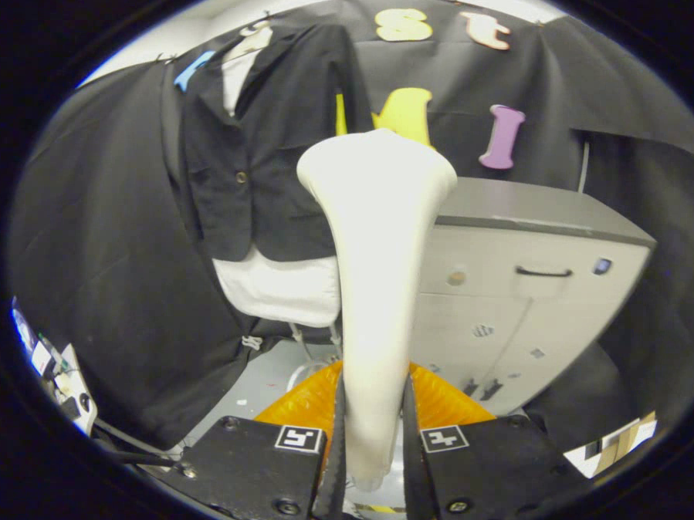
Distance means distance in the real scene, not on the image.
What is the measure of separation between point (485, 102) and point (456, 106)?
85 millimetres

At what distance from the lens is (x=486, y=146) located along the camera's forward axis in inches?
19.83

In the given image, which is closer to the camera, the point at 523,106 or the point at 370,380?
the point at 370,380

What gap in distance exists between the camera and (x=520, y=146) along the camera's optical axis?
47.3 cm

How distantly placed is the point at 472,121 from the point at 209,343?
115.6 cm

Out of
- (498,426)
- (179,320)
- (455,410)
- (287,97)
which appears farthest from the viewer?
(179,320)

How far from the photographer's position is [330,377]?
116 millimetres

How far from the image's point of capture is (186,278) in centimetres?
69.4

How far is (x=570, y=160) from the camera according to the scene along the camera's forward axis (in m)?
0.439

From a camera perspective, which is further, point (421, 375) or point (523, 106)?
point (523, 106)

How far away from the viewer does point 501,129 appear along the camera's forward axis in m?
0.465

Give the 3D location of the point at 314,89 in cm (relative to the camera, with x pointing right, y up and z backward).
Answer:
(-4.2, 20.5, -19.8)

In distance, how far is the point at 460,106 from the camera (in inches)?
18.23

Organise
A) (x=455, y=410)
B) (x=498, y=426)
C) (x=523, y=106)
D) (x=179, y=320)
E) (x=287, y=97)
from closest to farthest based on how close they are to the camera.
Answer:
(x=498, y=426) < (x=455, y=410) < (x=287, y=97) < (x=523, y=106) < (x=179, y=320)

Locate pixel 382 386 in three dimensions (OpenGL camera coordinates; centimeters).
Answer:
(1.5, -6.7, -10.0)

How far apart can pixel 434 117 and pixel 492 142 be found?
0.171 metres

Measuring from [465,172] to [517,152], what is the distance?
0.176m

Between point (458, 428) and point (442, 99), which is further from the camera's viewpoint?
point (442, 99)

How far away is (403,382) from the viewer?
0.343 ft

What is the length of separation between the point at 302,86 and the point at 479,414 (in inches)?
12.92

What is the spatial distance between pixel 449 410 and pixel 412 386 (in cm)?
2.5

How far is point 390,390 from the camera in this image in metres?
0.100

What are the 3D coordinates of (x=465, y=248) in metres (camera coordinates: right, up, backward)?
(0.115, 0.013, -0.223)
